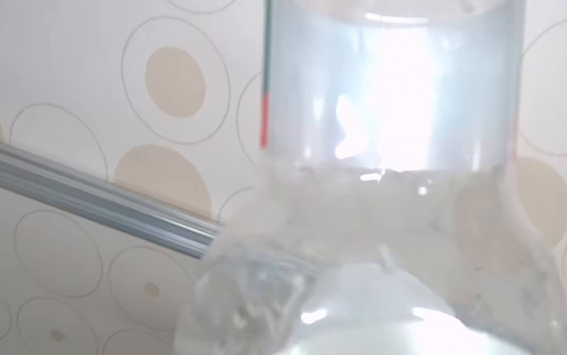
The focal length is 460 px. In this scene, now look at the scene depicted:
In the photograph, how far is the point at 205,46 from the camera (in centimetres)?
45.1

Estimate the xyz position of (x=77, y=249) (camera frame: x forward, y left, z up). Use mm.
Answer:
(560, 227, -82)

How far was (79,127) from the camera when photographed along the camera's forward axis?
1.674 ft

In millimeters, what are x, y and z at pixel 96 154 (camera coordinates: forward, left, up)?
(513, 183, 16)

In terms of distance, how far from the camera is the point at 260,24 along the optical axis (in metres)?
0.431

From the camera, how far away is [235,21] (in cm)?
43.7

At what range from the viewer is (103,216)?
0.493 metres

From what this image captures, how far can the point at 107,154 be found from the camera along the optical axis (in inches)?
20.06

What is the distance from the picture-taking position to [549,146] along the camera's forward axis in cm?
38.2

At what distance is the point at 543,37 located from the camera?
36.7 centimetres

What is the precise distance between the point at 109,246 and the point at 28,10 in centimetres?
22.2

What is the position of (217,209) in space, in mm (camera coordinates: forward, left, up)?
(491, 64, -34)

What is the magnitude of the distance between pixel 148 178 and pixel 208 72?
4.87 inches

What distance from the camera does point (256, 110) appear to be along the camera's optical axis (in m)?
0.451

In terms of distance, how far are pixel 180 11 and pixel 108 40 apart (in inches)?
2.99
